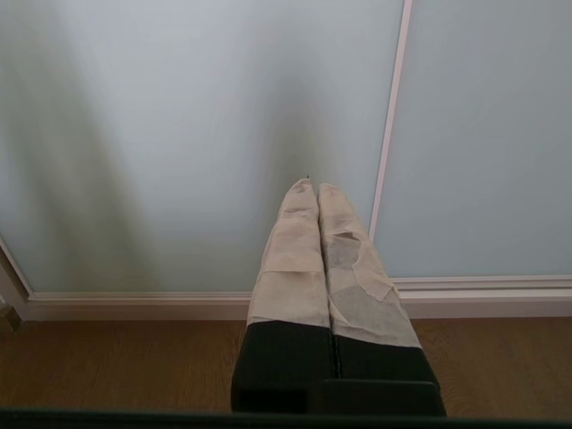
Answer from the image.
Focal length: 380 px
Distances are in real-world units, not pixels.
Q1. How far do you reckon the point at (x=450, y=89) is from the point at (x=556, y=55)? Use a full sentence.
A1. The direct distance between the point at (x=450, y=89) and the point at (x=556, y=55) works out to 16.6 centimeters.

Q2. How far do you reckon the point at (x=465, y=304) is from the point at (x=214, y=203)? Use a full sentence.
A2. The direct distance between the point at (x=465, y=304) and the point at (x=214, y=203) works out to 64.6 centimeters.

Q3. How far do you reckon the point at (x=75, y=270) is from the point at (x=212, y=328)? Use a full sentence.
A3. The direct distance between the point at (x=75, y=270) and the point at (x=212, y=328) works out to 34.6 centimeters.

Q4. Please compare the point at (x=450, y=89) and the point at (x=214, y=203) and say which is nearer to the camera. Use a full sentence.
A4. In the depth comparison of the point at (x=450, y=89) and the point at (x=214, y=203), the closer one is the point at (x=450, y=89).

Q5. Which is further into the scene, the point at (x=135, y=112) or the point at (x=212, y=328)? Use a full sentence.
A5. From the camera's viewpoint, the farther of the point at (x=135, y=112) and the point at (x=212, y=328) is the point at (x=212, y=328).

